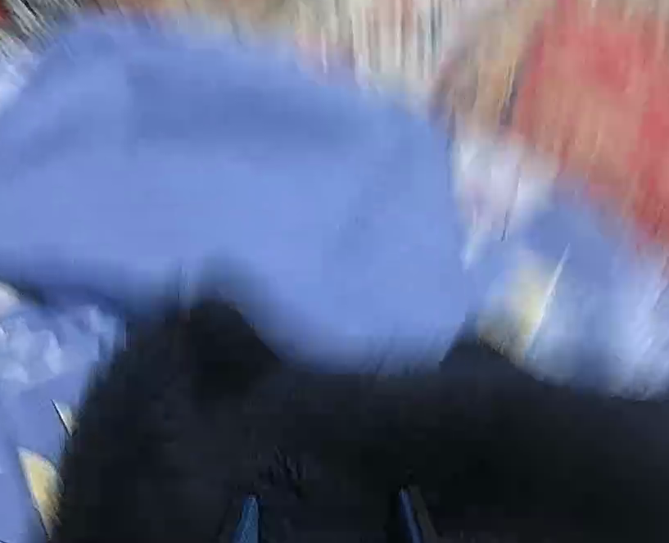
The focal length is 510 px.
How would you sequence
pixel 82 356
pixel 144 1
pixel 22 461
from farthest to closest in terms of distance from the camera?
pixel 144 1, pixel 82 356, pixel 22 461

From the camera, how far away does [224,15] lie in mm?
360

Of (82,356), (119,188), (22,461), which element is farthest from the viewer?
(119,188)

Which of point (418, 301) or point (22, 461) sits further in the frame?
point (418, 301)

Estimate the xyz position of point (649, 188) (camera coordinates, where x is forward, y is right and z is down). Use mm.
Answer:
(327, 236, -75)

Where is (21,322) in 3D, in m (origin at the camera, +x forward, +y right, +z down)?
(0.251, -0.180, 0.021)

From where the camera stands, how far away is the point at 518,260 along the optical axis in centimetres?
31.4

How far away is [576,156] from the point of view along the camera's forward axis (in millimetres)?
330

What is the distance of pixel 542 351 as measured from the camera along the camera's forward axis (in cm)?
28.9

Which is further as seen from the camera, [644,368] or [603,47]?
[603,47]

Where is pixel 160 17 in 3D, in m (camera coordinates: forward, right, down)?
(0.363, -0.138, -0.217)

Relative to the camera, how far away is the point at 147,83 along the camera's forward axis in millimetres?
334

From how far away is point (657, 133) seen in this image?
14.15 inches

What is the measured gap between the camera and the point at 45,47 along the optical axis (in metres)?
0.374

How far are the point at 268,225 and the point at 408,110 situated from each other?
129mm

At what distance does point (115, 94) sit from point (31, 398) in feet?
0.741

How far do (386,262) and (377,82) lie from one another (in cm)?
13.6

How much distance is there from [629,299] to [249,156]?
0.895 feet

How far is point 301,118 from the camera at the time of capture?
1.074 ft

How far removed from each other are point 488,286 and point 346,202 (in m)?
0.101

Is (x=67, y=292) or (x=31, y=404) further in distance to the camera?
(x=67, y=292)

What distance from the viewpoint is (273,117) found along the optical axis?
327 millimetres

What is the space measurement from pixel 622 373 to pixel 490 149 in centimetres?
17.3
